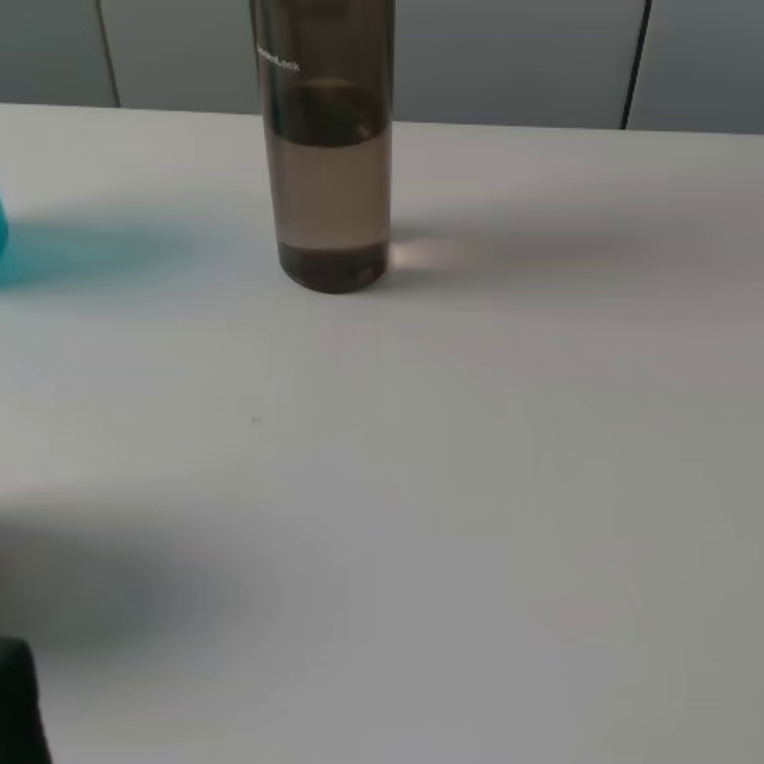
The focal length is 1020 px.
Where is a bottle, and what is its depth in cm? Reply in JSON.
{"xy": [325, 51], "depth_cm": 44.3}
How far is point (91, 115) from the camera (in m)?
0.654
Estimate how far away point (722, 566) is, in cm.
43.4
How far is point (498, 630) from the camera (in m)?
0.408
